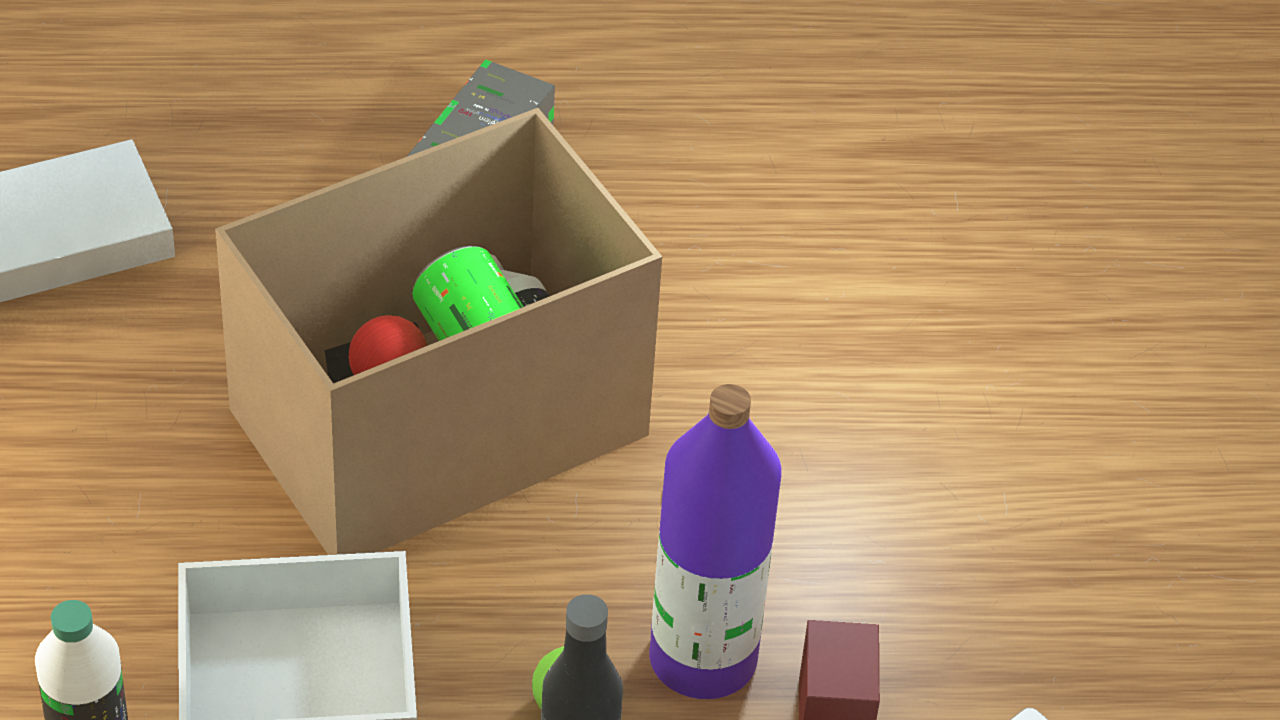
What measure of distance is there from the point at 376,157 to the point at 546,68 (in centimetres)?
20.4

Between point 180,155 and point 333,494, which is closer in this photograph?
point 333,494

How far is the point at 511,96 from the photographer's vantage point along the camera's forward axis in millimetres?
2769

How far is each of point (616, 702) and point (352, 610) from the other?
1.020 feet

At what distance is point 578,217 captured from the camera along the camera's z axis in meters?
2.539

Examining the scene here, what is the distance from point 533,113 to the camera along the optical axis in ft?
8.324

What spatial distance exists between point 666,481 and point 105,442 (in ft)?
1.837

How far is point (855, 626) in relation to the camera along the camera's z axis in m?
2.368

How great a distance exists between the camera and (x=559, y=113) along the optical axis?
9.385ft

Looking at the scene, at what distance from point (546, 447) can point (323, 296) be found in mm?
229

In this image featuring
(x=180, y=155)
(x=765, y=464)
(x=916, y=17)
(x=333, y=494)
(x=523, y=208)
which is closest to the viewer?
(x=765, y=464)

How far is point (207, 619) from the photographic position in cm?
243.4

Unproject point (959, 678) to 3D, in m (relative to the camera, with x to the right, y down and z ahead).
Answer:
(0.258, 0.257, 2.434)

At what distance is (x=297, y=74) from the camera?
2880mm

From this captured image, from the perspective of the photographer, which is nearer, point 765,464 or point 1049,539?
point 765,464

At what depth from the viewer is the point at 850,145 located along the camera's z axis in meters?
2.850

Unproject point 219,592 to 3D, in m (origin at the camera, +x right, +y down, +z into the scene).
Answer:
(-0.337, 0.187, 2.420)
